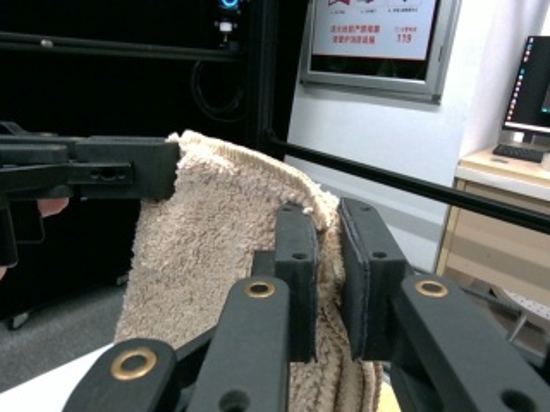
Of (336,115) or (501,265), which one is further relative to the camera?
(336,115)

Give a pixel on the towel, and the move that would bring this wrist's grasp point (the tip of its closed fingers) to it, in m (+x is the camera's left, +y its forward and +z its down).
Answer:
(220, 232), offset (0.035, 0.038, 0.004)

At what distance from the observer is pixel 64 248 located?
1497 mm

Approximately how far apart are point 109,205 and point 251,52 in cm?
84.6

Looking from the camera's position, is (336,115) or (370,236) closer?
(370,236)

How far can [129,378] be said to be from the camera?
0.052 meters

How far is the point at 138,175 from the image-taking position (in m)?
0.160

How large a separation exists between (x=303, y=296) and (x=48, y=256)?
1.651 m

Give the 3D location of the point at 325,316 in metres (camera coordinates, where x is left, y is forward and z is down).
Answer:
(-0.013, 0.096, 0.029)

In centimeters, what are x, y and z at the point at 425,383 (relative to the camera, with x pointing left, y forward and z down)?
(-2.7, 6.6, 3.2)

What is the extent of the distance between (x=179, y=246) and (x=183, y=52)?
1266 millimetres

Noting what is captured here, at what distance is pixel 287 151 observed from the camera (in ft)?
4.696

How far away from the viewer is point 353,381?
3.68 inches

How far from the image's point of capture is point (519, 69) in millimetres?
1411

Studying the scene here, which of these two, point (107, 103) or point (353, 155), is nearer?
point (107, 103)

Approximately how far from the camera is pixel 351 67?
1.459 meters

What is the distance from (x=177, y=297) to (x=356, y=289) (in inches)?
3.58

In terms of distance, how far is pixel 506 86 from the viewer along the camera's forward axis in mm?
1388
